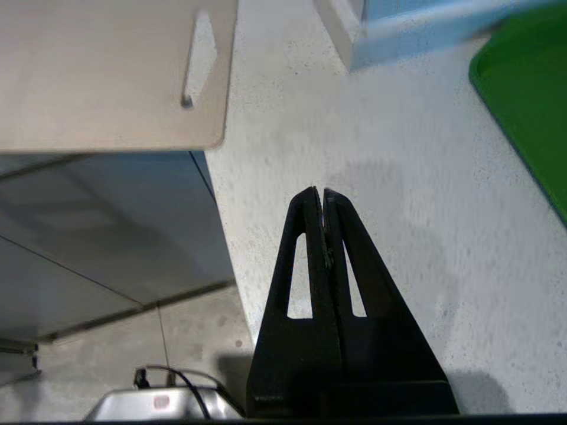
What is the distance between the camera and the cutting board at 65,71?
43.7 cm

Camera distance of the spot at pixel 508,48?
41.1 cm

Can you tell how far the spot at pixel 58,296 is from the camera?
84.1 cm

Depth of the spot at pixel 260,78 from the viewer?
42.3 cm

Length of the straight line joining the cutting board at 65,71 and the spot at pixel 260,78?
22.5 cm

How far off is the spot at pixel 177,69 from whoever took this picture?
43.2 cm

